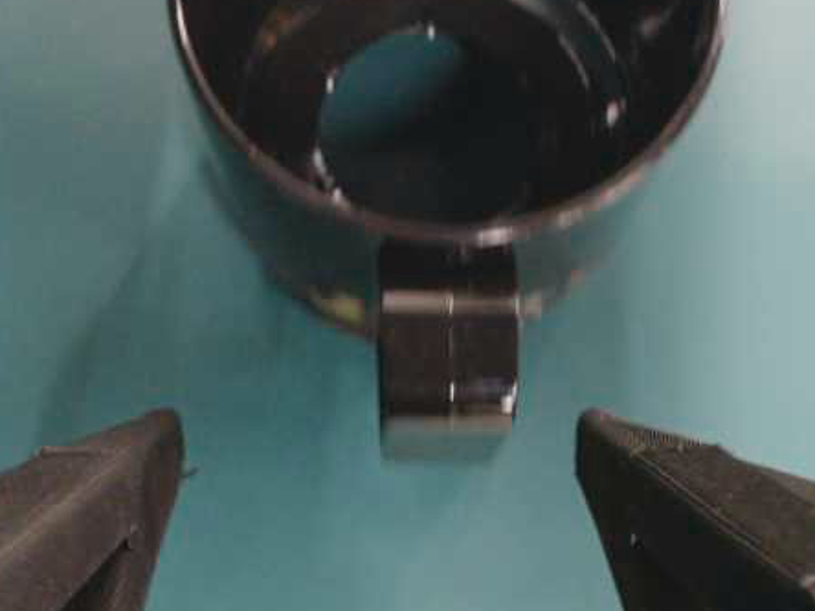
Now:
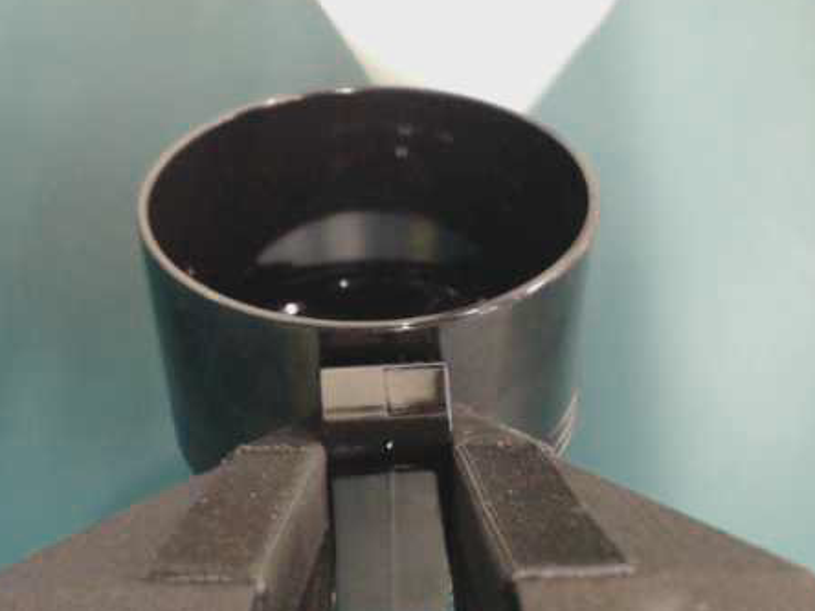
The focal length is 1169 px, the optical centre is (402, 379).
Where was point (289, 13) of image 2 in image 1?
out of view
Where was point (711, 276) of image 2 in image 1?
out of view
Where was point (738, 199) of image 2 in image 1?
out of view
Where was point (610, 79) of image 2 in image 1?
out of view
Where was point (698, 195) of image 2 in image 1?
out of view
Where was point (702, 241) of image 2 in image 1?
out of view
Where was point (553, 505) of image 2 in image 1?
on the gripper
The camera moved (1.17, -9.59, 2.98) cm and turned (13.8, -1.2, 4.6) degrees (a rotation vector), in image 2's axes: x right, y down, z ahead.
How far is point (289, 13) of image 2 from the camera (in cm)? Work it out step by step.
Same point in image 1: out of view, so can't triangulate
Depth ≈ 30.5 cm
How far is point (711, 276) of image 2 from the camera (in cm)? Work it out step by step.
Same point in image 1: out of view, so can't triangulate
Depth ≈ 26.0 cm
